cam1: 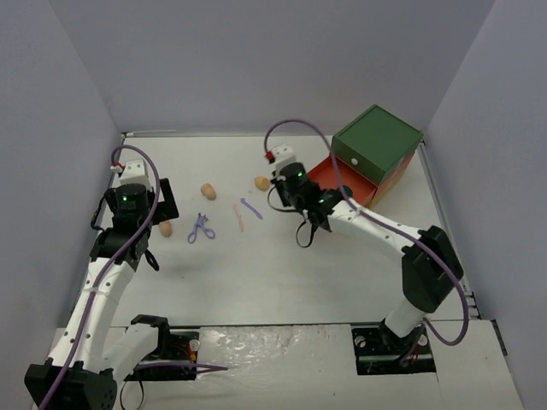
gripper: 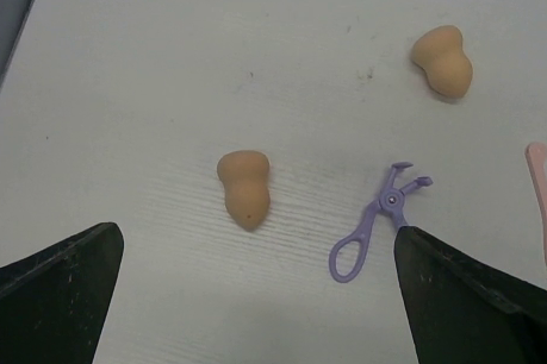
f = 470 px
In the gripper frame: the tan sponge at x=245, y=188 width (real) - 1.2 in
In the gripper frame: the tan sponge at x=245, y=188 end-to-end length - 2.2 in
